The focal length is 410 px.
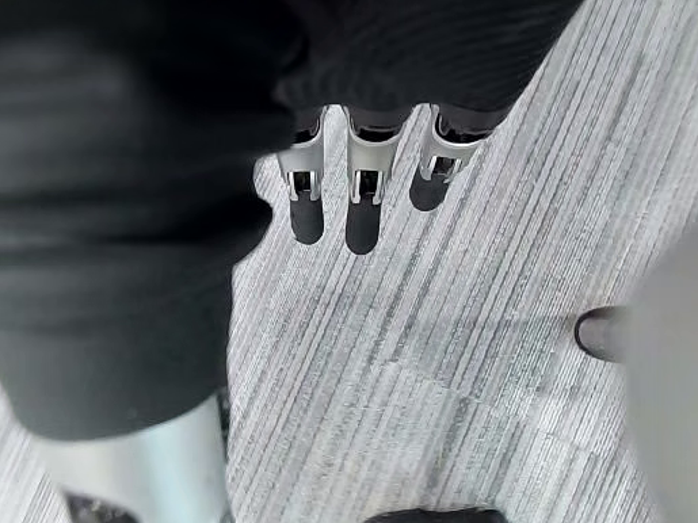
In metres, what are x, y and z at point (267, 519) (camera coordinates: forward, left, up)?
(0.526, 0.105, -0.334)

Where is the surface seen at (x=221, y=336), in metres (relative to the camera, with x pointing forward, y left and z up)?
(0.066, 0.021, -0.012)

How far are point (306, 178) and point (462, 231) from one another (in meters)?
0.441

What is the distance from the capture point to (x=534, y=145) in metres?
0.545

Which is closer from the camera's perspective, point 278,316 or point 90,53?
point 90,53

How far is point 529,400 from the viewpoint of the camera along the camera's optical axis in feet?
1.655

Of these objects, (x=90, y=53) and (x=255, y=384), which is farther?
(x=255, y=384)

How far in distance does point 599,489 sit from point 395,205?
0.417 metres

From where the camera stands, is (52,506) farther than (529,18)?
Yes

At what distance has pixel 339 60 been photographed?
67 mm

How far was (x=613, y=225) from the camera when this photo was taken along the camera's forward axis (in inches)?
20.37

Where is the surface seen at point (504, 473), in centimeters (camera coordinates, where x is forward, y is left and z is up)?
(49.9, -18.6, -25.4)

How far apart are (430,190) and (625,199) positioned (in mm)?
478

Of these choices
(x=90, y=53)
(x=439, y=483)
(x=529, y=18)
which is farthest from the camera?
(x=439, y=483)

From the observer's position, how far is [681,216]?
20.00 inches

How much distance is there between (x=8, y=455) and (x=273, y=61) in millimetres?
803

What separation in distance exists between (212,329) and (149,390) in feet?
0.042

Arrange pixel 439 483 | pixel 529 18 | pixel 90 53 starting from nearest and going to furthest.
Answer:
1. pixel 90 53
2. pixel 529 18
3. pixel 439 483

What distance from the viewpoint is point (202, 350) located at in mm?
62

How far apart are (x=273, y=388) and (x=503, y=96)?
0.521 m

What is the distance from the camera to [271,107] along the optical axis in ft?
0.195

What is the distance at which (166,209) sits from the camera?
52 mm

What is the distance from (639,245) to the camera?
510 millimetres
